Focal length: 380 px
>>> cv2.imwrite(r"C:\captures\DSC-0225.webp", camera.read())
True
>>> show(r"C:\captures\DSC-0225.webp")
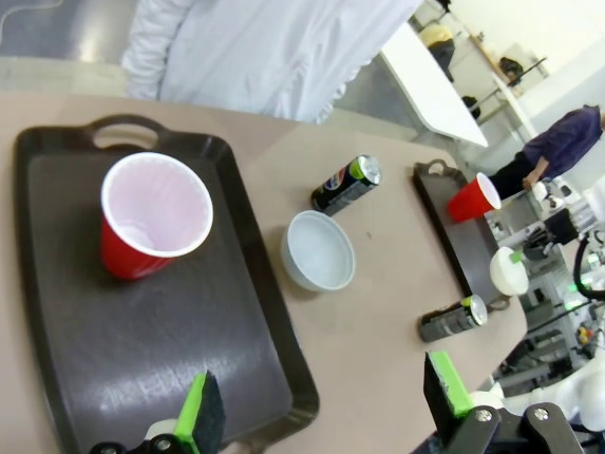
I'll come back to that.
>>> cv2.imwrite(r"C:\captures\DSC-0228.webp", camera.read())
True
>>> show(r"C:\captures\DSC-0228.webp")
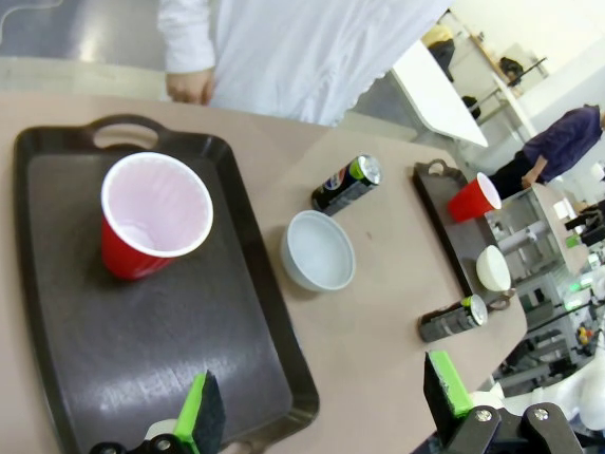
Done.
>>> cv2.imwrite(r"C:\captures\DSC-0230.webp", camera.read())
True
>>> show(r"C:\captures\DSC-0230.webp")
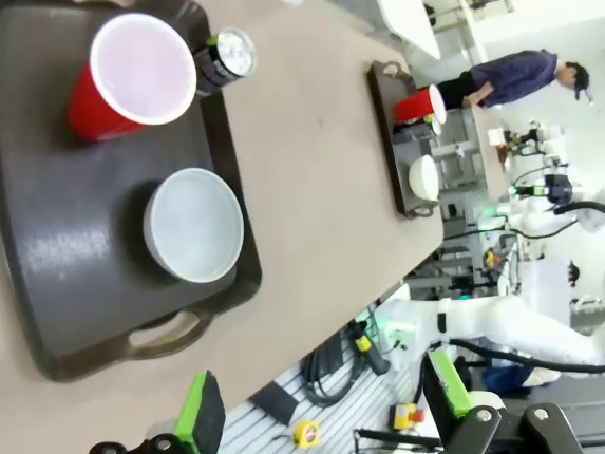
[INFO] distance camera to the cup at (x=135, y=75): 13 in
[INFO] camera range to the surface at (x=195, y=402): 5 in
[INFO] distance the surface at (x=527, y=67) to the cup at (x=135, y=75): 101 in
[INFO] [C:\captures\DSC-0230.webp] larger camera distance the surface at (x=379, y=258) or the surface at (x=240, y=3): The surface at (x=379, y=258)
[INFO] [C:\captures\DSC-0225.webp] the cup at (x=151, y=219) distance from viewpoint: 15 in
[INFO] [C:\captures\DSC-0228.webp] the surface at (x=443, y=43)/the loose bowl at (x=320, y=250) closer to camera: The loose bowl at (x=320, y=250)
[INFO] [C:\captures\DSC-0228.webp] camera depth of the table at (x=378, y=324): 23 in
